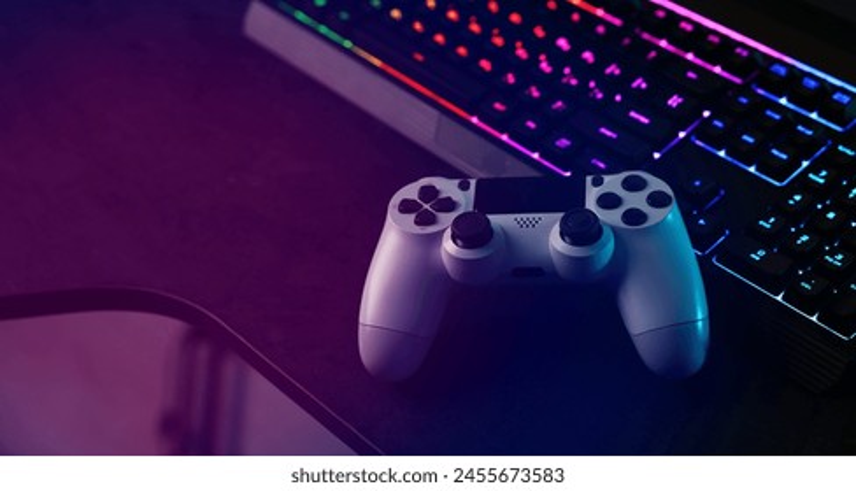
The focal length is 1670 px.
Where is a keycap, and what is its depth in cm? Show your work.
Location: (756, 263)
Edge pixels: (723, 246), (786, 279)
Size in the image = √((786 − 723)² + (279 − 246)²) = 71 px
Actual size ≈ 3.6 cm
Distance from the camera = focal length × actual size / size in the image = 1670 × 3.6 / 71 = 84.7 cm
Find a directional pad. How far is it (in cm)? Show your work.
Location: (427, 206)
Edge pixels: (399, 209), (456, 202)
Size in the image = √((456 − 399)² + (209 − 202)²) = 57 px
Actual size ≈ 2.9 cm
Distance from the camera = focal length × actual size / size in the image = 1670 × 2.9 / 57 = 85.0 cm
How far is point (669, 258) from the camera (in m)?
0.797
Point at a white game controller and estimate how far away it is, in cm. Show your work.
Location: (535, 249)
Edge pixels: (370, 267), (693, 260)
Size in the image = √((693 − 370)² + (267 − 260)²) = 323 px
Actual size ≈ 15.6 cm
Distance from the camera = focal length × actual size / size in the image = 1670 × 15.6 / 323 = 80.7 cm
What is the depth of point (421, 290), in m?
0.812
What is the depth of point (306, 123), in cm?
100.2
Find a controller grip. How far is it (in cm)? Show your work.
Location: (663, 298)
Edge pixels: (653, 227), (676, 377)
Size in the image = √((676 − 653)² + (377 − 227)²) = 152 px
Actual size ≈ 7.3 cm
Distance from the camera = focal length × actual size / size in the image = 1670 × 7.3 / 152 = 80.2 cm
